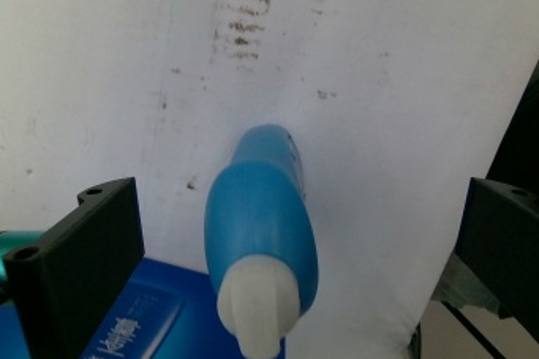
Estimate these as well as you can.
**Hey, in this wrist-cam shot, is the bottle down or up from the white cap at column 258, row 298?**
Up.

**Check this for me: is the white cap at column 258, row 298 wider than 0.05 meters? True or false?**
False.

